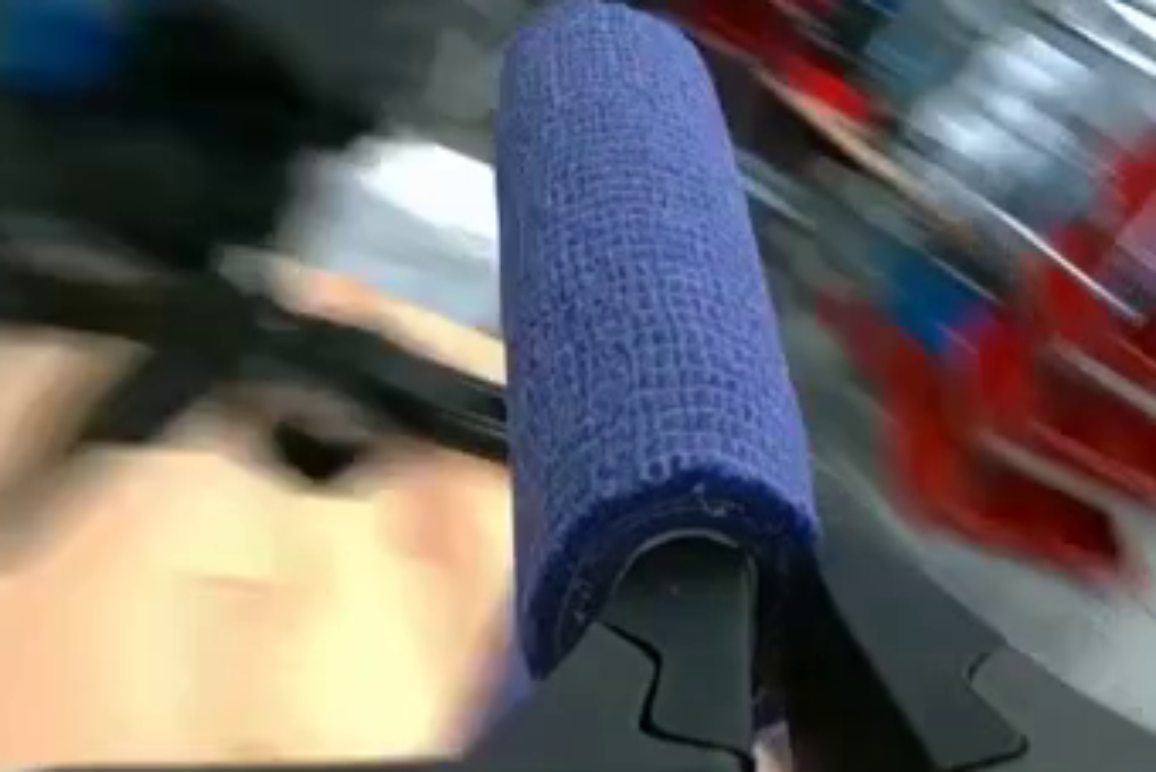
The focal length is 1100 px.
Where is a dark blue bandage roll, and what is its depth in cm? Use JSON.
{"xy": [657, 426], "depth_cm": 9.5}
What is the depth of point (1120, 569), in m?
3.589
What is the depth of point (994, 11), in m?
4.320
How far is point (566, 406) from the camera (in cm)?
10.2
